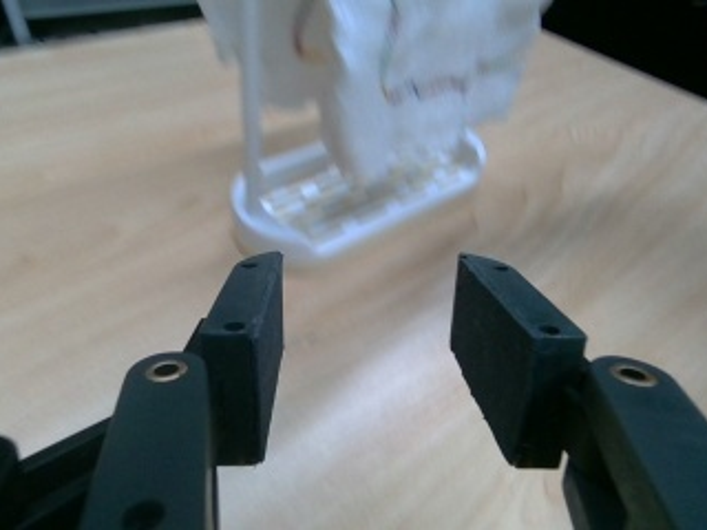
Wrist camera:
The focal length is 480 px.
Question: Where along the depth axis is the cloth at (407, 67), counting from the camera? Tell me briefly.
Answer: Its depth is about 7.6 inches.

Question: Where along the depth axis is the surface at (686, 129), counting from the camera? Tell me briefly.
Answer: Its depth is about 16.6 inches.

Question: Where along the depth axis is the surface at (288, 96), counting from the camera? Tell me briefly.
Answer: Its depth is about 7.4 inches.

